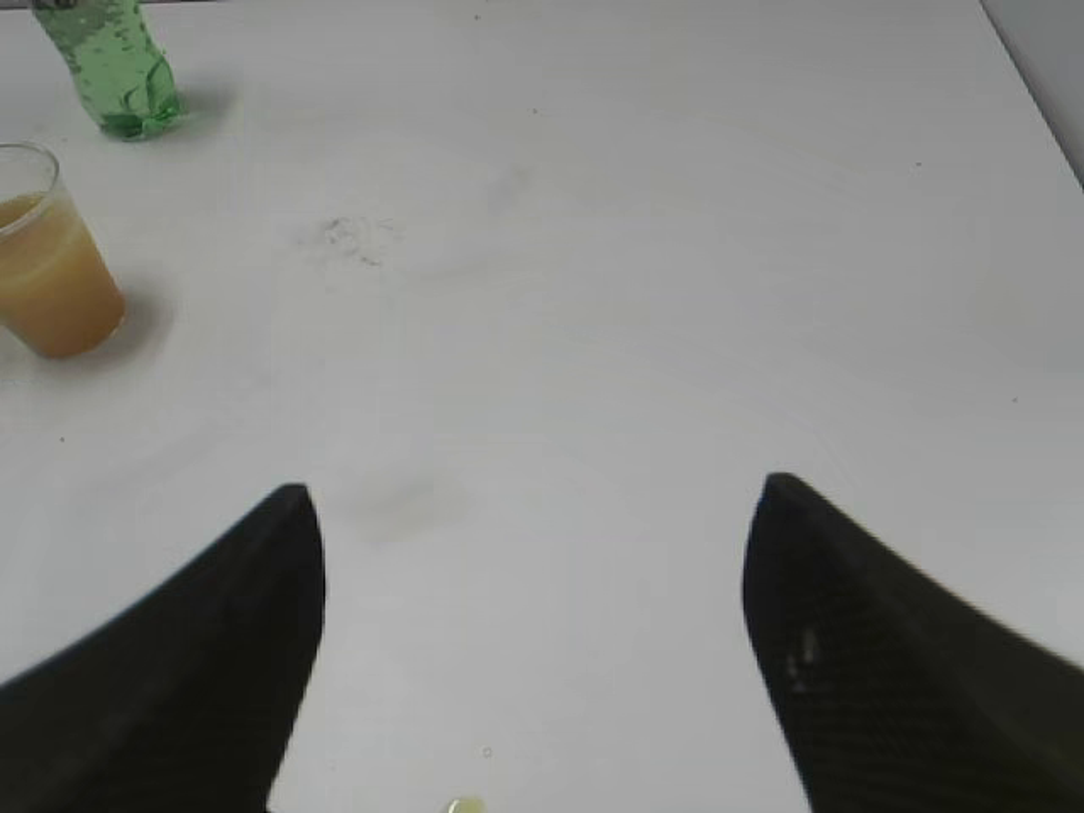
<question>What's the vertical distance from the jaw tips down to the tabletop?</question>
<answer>About 0.218 m.</answer>
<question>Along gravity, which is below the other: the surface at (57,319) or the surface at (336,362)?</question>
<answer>The surface at (336,362).</answer>
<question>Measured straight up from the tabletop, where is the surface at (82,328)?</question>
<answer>About 0.016 m.</answer>
